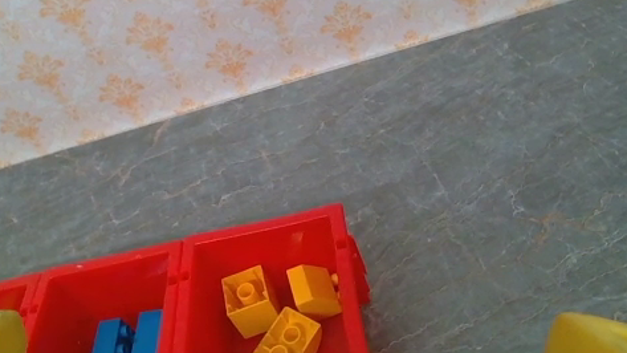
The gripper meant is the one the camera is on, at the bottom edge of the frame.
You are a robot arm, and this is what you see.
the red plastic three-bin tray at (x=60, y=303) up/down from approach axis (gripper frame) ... 21.0 cm down
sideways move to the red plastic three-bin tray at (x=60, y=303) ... 17.2 cm to the left
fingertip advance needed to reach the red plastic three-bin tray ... 23.2 cm
